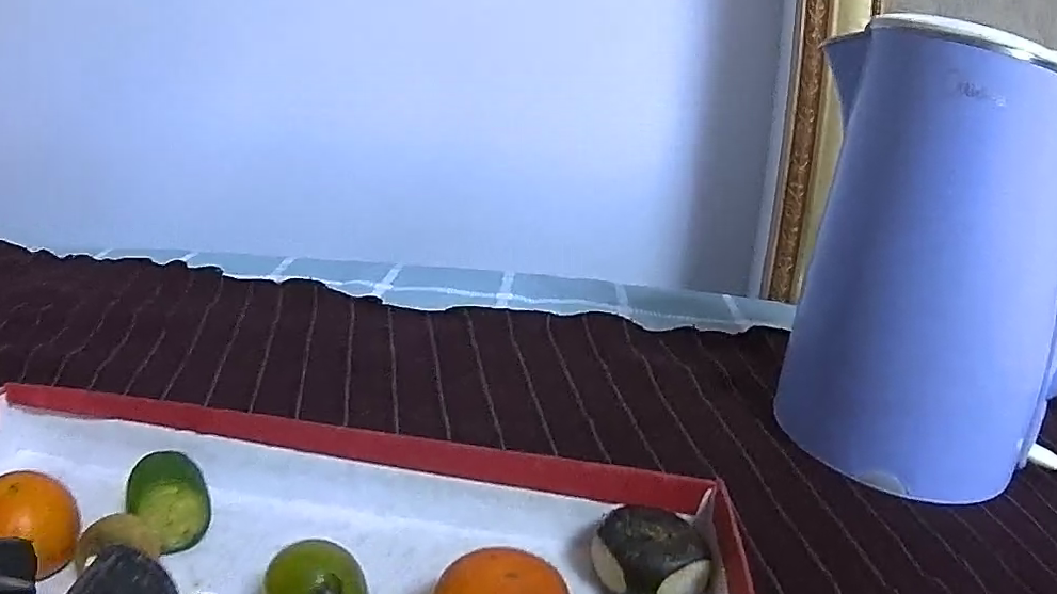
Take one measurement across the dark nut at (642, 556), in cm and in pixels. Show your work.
Real span ≈ 4.1 cm
Opposite edges: (591, 563), (710, 549)
Span in pixels = √((710 - 591)² + (563 - 549)²) = 120 px
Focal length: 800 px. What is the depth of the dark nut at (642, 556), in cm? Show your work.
Distance from the camera = focal length · real span / span in pixels = 800 · 4.1 / 120 = 27.3 cm
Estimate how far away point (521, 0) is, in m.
0.72
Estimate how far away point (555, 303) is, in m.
0.57
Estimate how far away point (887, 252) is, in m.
0.33
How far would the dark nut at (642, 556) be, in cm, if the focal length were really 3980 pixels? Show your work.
Distance from the camera = focal length · real span / span in pixels = 3980 · 4.1 / 120 = 136.0 cm
